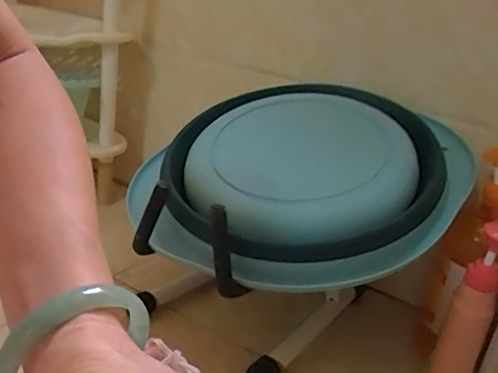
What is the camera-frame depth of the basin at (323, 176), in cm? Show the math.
Edge pixels: (127, 197), (476, 178)
Actual size parallel to the image plane: about 42.8 cm
Size in the image = sqrt((476 - 127)^2 + (197 - 178)^2) = 350 px
Focal length: about 560 px
Depth = focal length * actual size / size in the image = 560 * 42.8 / 350 = 68.5 cm
